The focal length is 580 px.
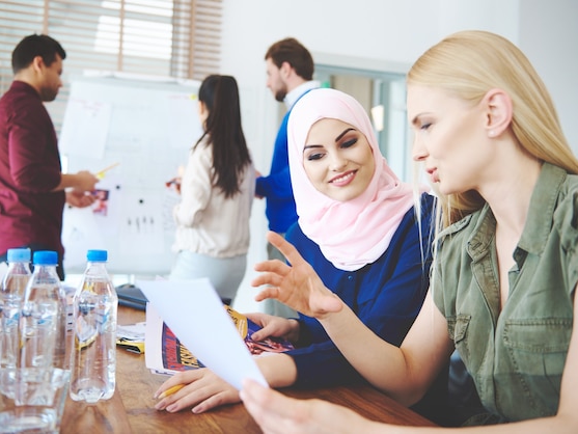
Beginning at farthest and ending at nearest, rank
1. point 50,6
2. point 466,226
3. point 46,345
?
point 50,6 → point 466,226 → point 46,345

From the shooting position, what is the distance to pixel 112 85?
3481mm

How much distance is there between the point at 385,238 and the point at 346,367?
42cm

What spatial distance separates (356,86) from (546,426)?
411 centimetres

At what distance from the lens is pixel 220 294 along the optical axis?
2.94 metres

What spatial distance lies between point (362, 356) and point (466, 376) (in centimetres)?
31

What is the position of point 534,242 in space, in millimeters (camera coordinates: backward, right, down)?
(-885, 375, 39)

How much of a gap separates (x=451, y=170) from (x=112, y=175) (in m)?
2.79

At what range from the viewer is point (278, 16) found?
395 centimetres

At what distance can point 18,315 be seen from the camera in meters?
0.99

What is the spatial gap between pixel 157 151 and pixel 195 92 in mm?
449

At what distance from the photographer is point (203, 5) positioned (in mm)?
3831

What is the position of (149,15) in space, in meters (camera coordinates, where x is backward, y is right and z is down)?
(-3.83, -0.92, -1.33)

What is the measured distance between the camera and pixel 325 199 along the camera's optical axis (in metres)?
1.61

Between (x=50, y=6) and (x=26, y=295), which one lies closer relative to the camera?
(x=26, y=295)

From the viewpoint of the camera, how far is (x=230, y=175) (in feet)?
9.00

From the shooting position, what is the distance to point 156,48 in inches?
151

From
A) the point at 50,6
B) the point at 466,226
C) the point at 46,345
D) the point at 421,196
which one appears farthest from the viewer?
the point at 50,6

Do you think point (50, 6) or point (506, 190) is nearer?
point (506, 190)

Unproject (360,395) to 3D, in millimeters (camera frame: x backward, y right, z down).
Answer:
(-1019, 126, 313)

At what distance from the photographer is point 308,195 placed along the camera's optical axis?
65.7 inches

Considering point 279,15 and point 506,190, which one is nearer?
point 506,190

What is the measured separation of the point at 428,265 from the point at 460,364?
228 millimetres
